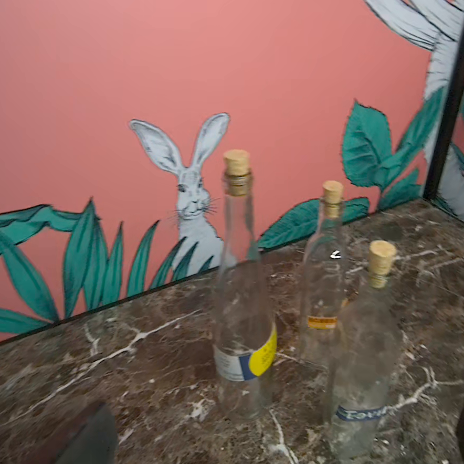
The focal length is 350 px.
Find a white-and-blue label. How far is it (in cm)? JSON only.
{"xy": [349, 415], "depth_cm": 37.6}
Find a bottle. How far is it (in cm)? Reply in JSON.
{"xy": [244, 314], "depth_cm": 37.6}
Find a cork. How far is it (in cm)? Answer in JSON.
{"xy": [236, 157], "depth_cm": 30.8}
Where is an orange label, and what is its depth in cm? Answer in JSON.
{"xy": [317, 321], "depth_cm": 47.3}
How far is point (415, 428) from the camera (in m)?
0.46
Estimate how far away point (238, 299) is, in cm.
36.8
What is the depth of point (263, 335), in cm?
39.5
